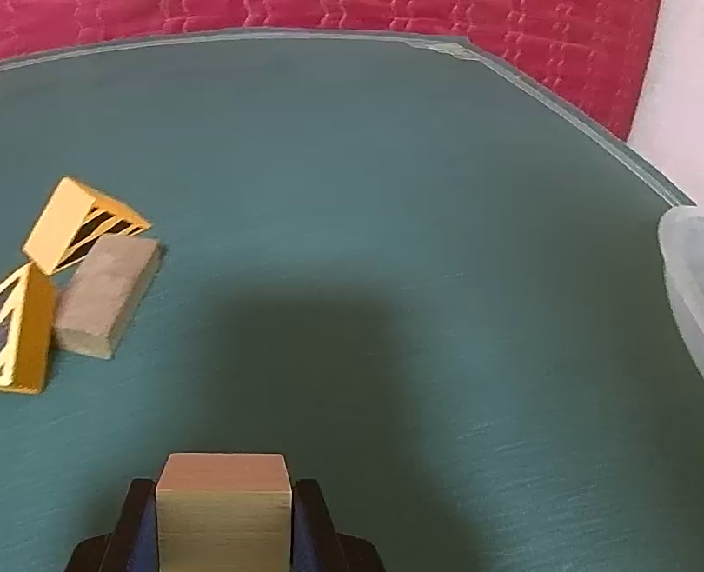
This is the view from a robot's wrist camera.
- nearer to lens (the green table at [400, 283] / the wooden cube at [222, 526]): the wooden cube
- nearer to lens (the spot at pixel [302, 545] / the brown block at [106, 296]): the spot at pixel [302, 545]
- nearer to lens (the spot at pixel [25, 481] / the spot at pixel [271, 52]): the spot at pixel [25, 481]
- nearer to lens (the spot at pixel [104, 33] / the spot at pixel [271, 305]): the spot at pixel [271, 305]
